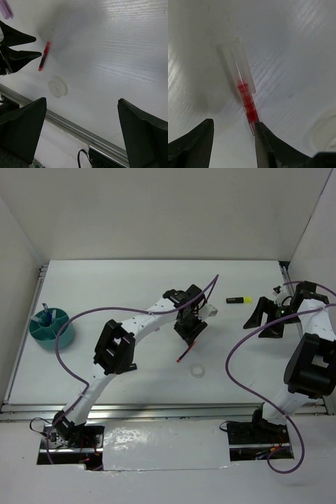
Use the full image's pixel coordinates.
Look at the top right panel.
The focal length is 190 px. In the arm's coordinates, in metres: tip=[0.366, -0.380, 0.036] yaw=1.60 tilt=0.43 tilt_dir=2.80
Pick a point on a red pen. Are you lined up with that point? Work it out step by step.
Red pen: pixel (245, 98)
Going straight down, the gripper lands at: (230, 113)
Offset right in the picture ≈ 0.011 m
Offset up in the picture ≈ 0.016 m
Picture right, in the arm's axes = (cos(yaw), sin(yaw)) = (cos(1.60), sin(1.60)) = (-0.029, 1.000)
Picture up, in the arm's axes = (-sin(yaw), cos(yaw)) = (-1.000, -0.029)
Move = offset right × picture right + offset up × picture up = 0.011 × (-0.029, 1.000) + 0.016 × (-1.000, -0.029) = (-0.016, 0.011) m
New position = tip + move = (0.366, -0.380) + (-0.016, 0.011) = (0.350, -0.369) m
Length of the move = √((-0.016)² + 0.011²) = 0.019 m
Lined up (within 0.02 m)? 0.019 < 0.02, so yes
